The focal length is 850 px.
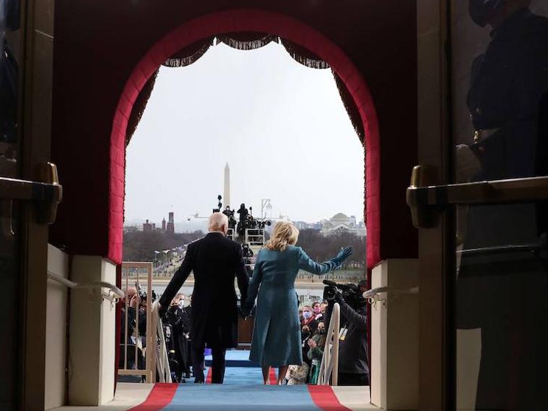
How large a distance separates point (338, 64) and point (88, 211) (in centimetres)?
183

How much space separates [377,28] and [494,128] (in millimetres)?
3445

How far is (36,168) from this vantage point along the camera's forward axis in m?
2.04

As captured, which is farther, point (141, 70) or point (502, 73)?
point (141, 70)

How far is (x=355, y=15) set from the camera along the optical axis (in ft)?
17.3

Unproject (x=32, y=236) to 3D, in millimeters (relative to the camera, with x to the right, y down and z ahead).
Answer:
(-585, 75, 2032)

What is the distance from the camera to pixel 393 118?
518cm

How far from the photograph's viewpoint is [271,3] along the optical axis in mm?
5282

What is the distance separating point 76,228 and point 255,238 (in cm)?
661

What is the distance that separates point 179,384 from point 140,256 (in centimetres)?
646

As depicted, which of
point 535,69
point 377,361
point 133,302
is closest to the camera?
point 535,69

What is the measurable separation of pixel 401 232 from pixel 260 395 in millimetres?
1282

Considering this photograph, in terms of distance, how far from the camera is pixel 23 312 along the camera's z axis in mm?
1990

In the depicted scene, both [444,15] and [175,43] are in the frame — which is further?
[175,43]

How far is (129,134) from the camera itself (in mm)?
6057

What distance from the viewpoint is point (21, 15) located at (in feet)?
6.72

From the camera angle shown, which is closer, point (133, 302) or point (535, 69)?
point (535, 69)

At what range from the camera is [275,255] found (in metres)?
6.13

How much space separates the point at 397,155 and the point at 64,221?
201cm

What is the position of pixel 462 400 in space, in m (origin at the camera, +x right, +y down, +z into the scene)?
(0.43, 0.44, 1.95)

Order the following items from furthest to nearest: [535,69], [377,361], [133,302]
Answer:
1. [133,302]
2. [377,361]
3. [535,69]

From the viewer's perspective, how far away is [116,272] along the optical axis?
5204mm

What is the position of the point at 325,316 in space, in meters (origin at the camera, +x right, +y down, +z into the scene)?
(0.45, 0.97, 7.48)
